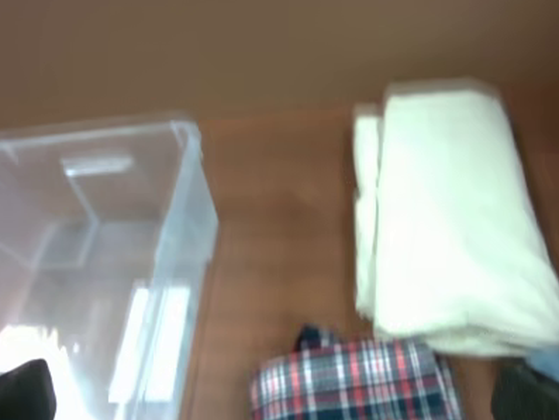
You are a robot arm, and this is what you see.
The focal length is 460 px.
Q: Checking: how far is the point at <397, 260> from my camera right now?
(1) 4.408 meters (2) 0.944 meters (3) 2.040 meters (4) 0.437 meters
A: (4)
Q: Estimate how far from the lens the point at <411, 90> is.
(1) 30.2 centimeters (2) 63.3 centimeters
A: (2)
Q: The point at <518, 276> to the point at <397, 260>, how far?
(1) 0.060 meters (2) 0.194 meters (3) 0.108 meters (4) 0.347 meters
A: (3)
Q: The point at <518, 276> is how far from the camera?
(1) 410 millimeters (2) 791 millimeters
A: (1)
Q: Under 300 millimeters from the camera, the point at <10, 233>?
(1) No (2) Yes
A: (1)
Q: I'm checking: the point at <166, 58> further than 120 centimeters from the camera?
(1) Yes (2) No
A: (2)
